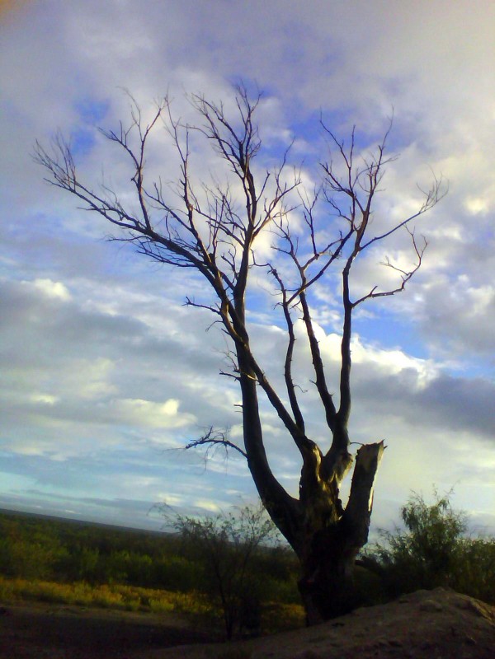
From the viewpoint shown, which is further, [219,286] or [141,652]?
[219,286]

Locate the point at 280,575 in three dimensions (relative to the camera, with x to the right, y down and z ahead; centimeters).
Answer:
(83, 629, 1759)

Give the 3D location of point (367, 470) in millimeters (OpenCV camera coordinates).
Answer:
(2586, 3048, 14828)

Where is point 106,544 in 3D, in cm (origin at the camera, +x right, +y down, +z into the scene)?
(-752, 1147, 3659)

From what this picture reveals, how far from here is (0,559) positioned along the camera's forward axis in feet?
74.2

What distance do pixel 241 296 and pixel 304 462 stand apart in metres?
4.78

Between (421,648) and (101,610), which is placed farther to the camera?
(101,610)

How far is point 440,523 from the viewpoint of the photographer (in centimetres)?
1512

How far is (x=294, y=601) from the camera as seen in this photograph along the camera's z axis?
18.5m

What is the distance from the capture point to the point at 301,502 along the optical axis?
14391mm

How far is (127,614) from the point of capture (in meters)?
18.6

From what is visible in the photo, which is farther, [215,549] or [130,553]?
[130,553]

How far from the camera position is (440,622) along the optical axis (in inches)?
408

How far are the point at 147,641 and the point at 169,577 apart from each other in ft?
43.3

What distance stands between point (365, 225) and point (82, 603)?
13181mm

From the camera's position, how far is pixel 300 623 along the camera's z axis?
15680 millimetres

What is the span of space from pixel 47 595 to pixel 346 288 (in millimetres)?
11983

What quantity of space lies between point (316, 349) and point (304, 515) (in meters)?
4.29

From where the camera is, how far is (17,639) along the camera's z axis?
1259 centimetres

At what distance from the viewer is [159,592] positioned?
79.6 feet

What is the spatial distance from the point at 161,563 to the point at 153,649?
1514cm

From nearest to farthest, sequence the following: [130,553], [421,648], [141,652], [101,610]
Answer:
[421,648] → [141,652] → [101,610] → [130,553]

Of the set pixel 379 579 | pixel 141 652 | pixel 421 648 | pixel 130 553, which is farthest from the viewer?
pixel 130 553
